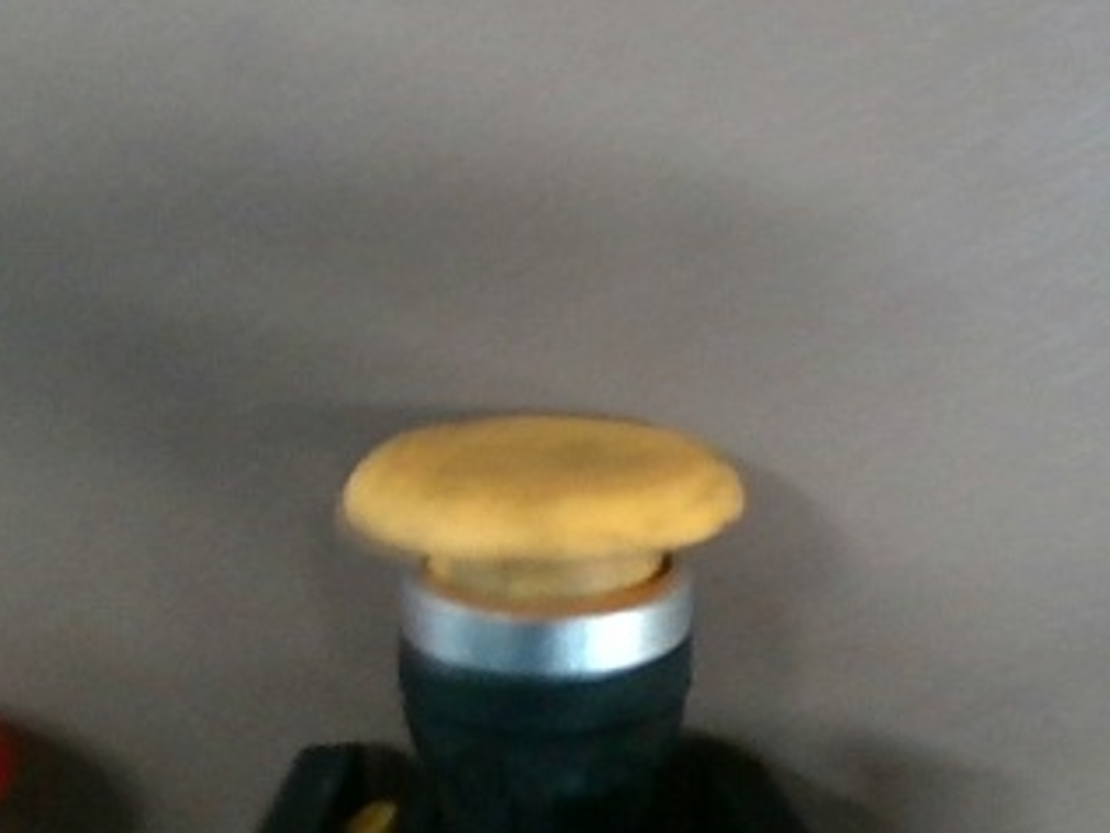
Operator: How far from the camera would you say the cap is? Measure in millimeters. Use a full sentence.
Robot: From where the picture was taken, the cap is about 131 mm away.
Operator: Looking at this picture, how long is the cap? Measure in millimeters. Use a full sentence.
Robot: Tip to tip, the cap measures about 41 mm.
